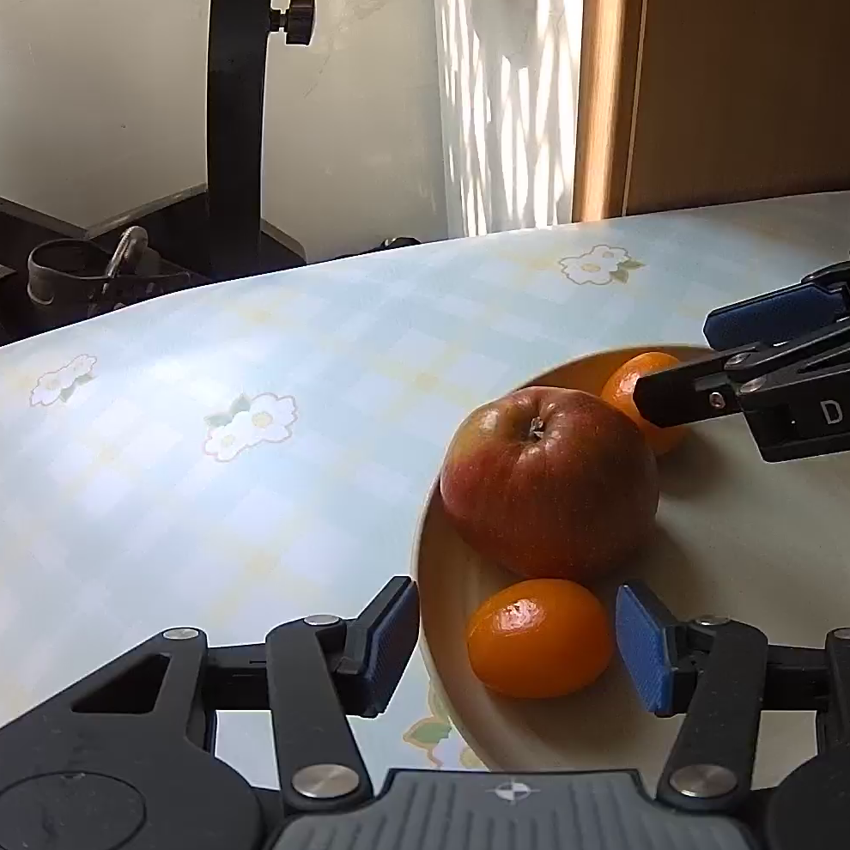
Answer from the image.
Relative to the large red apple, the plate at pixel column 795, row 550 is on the right in the image.
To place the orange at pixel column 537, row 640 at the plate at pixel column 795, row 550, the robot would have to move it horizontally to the right in the image.
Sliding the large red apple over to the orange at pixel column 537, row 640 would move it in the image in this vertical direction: down.
